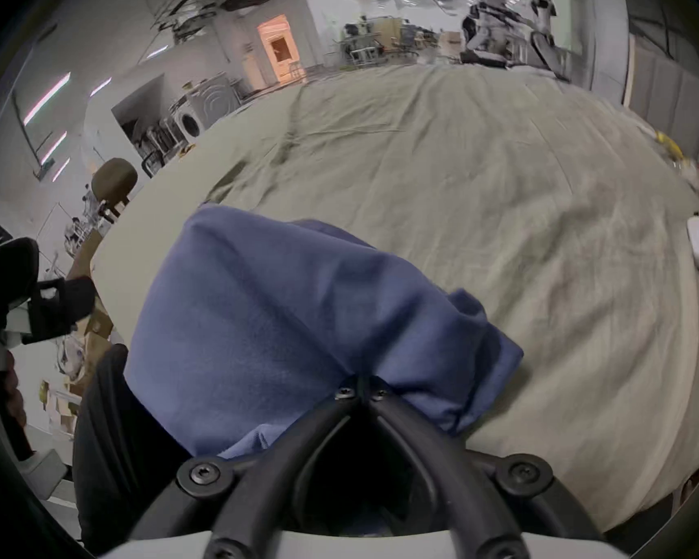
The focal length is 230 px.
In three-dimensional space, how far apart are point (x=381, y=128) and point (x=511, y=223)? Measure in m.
0.218
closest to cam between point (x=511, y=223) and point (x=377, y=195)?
point (x=511, y=223)
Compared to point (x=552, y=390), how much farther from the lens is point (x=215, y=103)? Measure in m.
1.680
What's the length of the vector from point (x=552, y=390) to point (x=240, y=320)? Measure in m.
0.165
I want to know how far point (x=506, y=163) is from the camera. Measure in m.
0.176
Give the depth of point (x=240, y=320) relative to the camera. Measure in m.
0.103
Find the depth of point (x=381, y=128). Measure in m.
0.264
